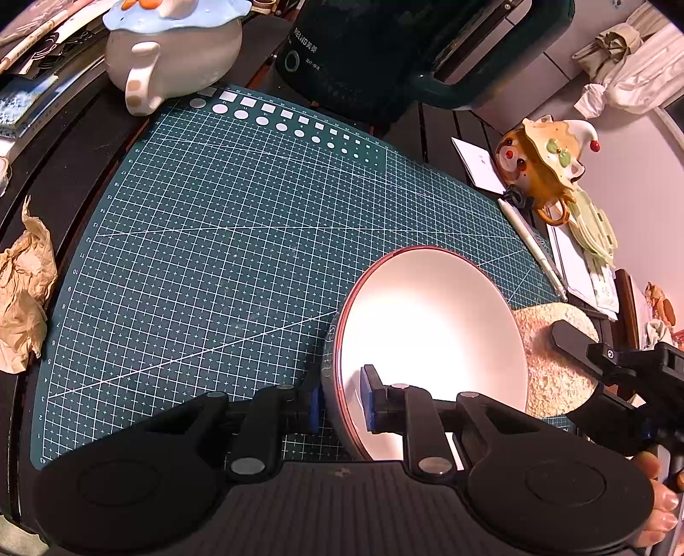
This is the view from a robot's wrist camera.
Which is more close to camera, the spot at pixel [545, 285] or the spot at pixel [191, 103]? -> the spot at pixel [191, 103]
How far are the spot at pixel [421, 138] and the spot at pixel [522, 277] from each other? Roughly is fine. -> 18 centimetres
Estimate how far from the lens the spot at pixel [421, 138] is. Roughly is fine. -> 31 centimetres
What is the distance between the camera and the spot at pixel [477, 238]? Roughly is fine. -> 28 centimetres
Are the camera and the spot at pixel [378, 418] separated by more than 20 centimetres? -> no
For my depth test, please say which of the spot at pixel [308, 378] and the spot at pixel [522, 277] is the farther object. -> the spot at pixel [522, 277]
